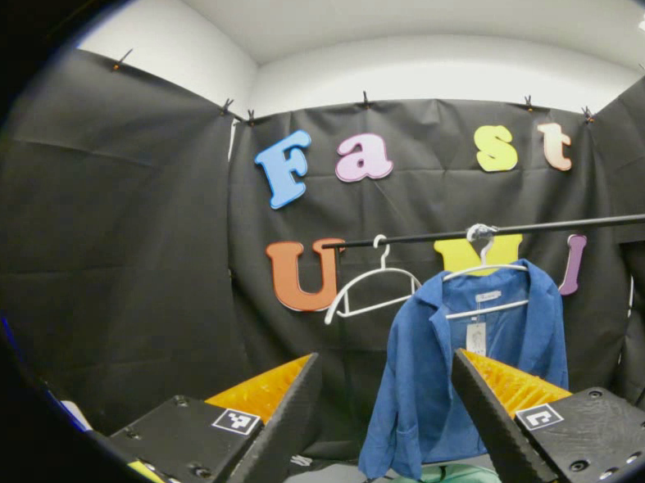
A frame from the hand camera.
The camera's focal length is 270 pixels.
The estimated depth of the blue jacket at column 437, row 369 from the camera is 40.1 cm.
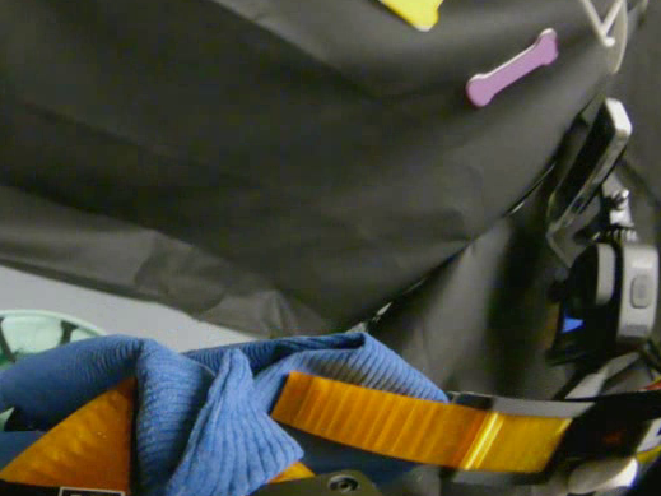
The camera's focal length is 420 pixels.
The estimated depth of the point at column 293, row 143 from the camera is 73.3 cm.
